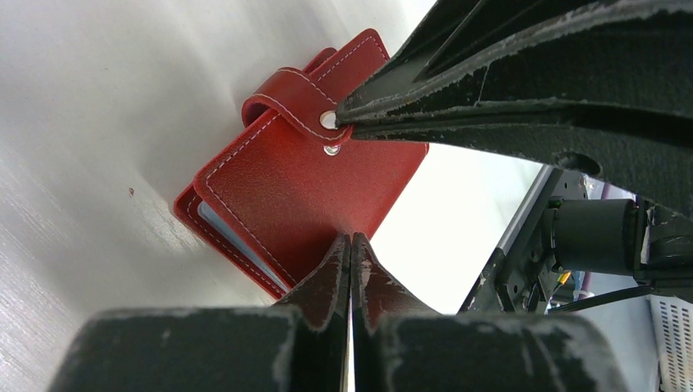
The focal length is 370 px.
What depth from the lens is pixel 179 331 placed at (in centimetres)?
3.2

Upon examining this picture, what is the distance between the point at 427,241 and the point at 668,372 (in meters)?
0.72

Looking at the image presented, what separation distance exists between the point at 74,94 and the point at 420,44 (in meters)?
0.11

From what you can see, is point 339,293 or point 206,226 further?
point 206,226

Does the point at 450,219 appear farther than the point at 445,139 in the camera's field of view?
Yes

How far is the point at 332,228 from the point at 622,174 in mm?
95

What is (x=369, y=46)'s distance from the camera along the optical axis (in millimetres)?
153

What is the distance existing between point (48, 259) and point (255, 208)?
0.06 m

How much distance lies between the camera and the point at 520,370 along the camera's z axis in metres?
0.03

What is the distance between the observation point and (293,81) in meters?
0.13

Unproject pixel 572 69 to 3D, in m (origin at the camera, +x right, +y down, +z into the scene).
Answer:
(0.041, -0.023, 0.065)

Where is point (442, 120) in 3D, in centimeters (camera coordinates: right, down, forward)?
(2.7, -2.1, 10.1)

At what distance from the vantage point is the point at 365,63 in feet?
0.50

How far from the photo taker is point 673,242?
9.14 inches

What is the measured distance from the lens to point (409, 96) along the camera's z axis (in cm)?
10.0

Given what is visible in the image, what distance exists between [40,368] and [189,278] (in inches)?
1.77

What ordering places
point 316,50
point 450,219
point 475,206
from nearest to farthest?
point 316,50
point 450,219
point 475,206

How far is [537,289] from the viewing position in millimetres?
300

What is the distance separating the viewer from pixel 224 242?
131 mm

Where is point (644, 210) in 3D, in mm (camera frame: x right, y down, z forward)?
(226, 11, 269)

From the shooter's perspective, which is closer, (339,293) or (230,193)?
(339,293)

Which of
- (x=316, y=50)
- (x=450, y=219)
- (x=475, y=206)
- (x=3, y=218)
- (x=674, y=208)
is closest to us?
(x=674, y=208)

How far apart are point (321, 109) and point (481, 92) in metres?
0.06
